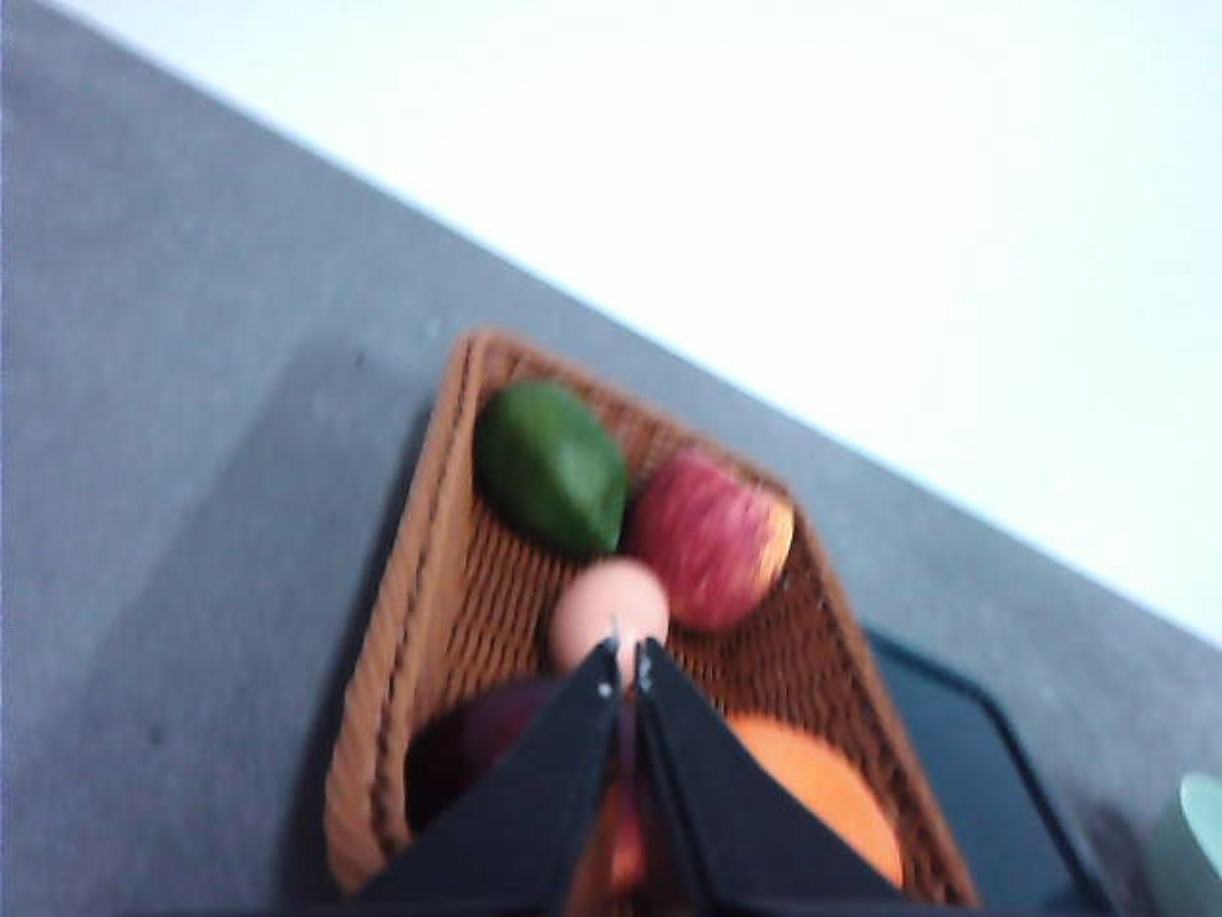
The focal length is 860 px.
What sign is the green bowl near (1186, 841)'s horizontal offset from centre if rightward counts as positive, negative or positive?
Positive

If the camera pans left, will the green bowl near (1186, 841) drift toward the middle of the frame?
No

